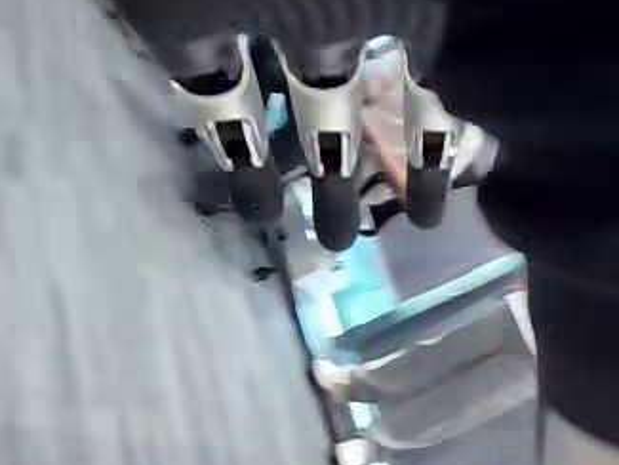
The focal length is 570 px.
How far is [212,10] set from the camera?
8.2 cm

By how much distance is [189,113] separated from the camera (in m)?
0.140

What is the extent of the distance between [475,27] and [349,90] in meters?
0.095

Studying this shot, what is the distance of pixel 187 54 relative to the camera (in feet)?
0.347

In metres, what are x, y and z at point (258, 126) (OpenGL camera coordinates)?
(-0.012, 0.026, -0.151)

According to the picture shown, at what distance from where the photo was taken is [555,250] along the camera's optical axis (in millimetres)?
62

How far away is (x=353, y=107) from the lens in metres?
0.156

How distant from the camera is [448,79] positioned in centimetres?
6.4

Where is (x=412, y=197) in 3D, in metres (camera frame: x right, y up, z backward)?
(0.033, 0.011, -0.183)

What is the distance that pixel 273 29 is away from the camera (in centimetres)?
8.2

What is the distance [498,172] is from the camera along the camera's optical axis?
67 mm

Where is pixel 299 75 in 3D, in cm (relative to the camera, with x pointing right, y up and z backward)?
(-0.1, 3.7, -14.5)

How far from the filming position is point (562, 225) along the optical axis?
60 millimetres
